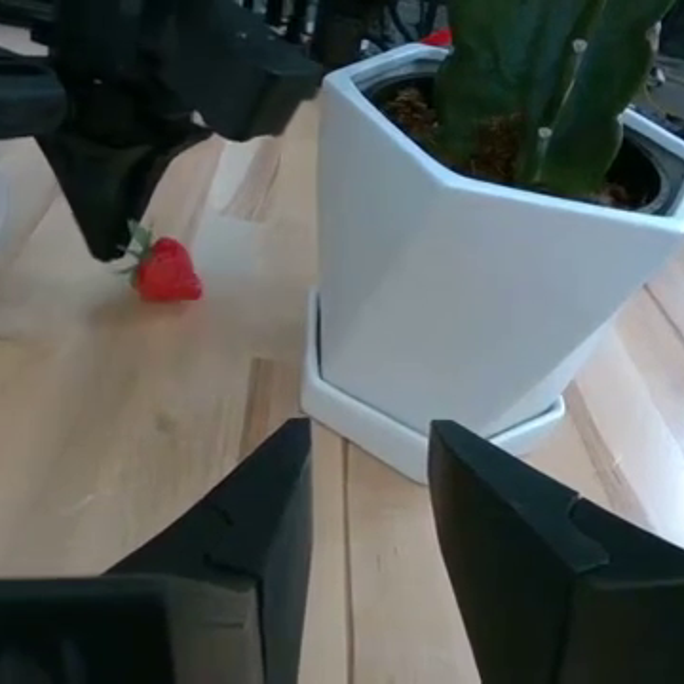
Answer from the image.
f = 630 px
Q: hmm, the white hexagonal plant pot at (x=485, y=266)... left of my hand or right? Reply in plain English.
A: For the white hexagonal plant pot at (x=485, y=266), it's right.
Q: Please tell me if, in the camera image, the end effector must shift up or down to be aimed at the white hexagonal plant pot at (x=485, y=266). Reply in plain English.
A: Up, toward the white hexagonal plant pot at (x=485, y=266).
